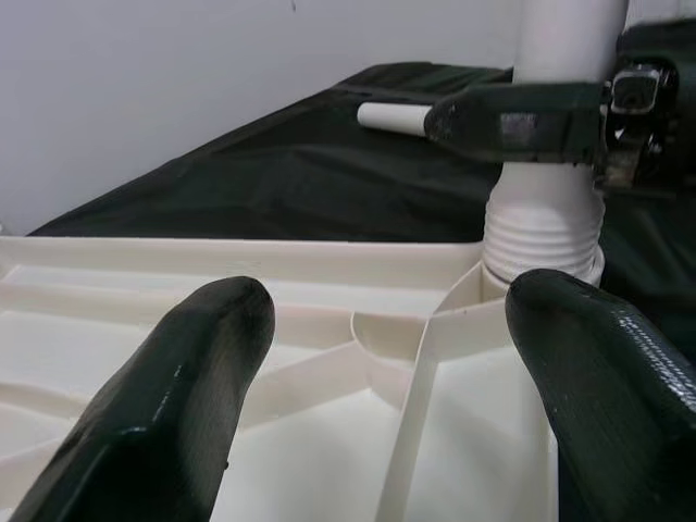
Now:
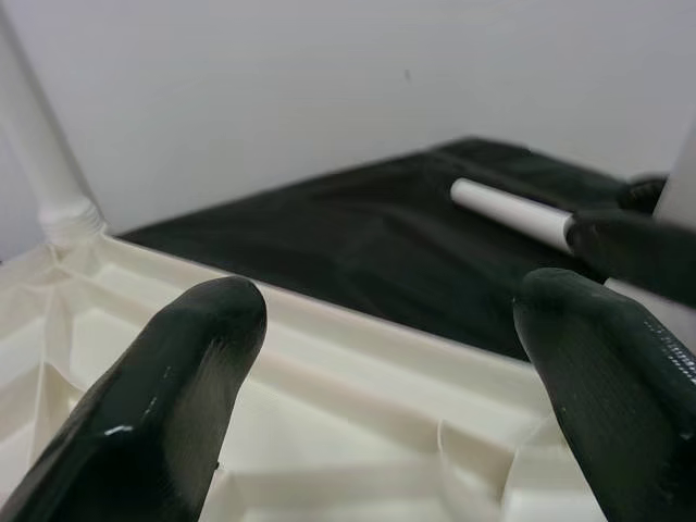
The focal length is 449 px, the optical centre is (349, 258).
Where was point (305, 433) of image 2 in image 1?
hidden
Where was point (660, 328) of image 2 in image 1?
on the gripper
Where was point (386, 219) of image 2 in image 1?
[296, 156]
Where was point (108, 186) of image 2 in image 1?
out of view
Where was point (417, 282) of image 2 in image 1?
[330, 204]
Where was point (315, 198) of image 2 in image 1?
[224, 154]
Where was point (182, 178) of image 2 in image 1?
[74, 162]
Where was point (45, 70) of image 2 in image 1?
out of view
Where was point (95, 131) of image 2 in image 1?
out of view
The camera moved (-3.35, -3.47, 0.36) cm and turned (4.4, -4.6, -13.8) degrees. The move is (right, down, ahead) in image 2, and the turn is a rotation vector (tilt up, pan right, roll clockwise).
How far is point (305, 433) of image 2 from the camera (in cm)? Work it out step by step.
In image 1: hidden, so can't triangulate
Depth ≈ 22.9 cm
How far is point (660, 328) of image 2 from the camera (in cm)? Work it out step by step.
In image 1: it moves with the camera, so can't triangulate
Depth ≈ 6.7 cm
